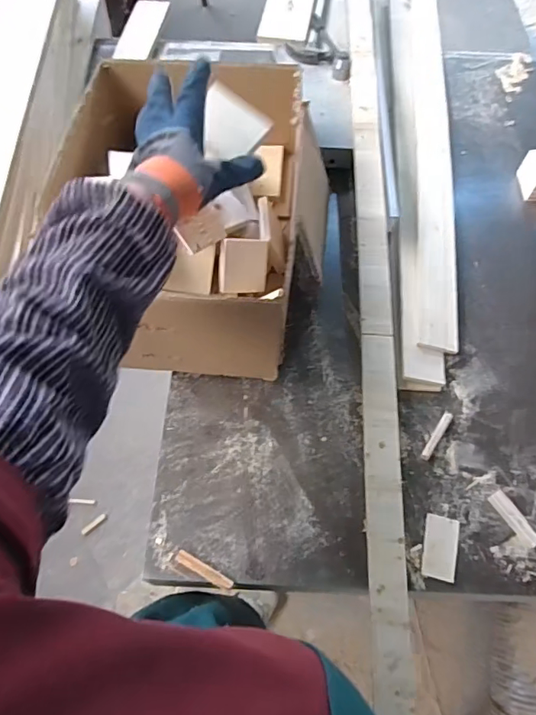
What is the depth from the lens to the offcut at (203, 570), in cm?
58.3
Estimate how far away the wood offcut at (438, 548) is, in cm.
59.3
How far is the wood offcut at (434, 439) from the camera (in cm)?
65.2
